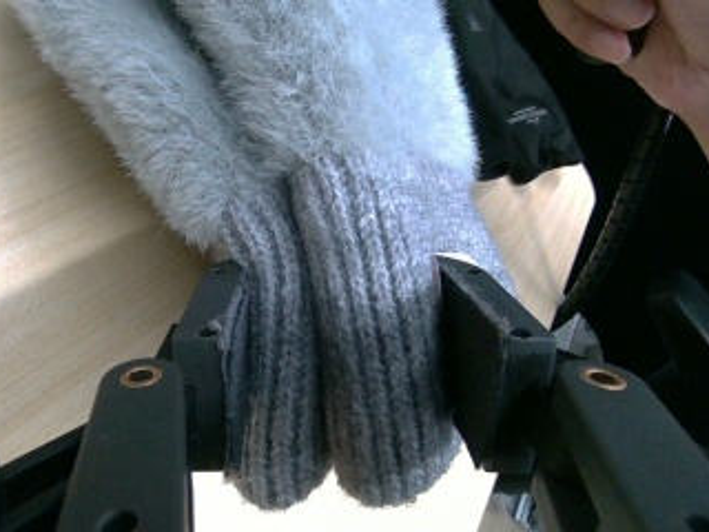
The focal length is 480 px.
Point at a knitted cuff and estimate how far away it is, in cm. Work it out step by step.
Pixel: (366, 240)
Endpoints: (356, 158), (407, 500)
Size in pixels = sqrt((407 - 356)**2 + (500 - 158)**2) = 346 px
Real size ~ 6.4 cm
Distance = focal length * real size / size in pixels = 480 * 6.4 / 346 = 8.9 cm
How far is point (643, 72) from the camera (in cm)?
19.1
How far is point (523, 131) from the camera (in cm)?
31.9
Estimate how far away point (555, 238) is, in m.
0.33
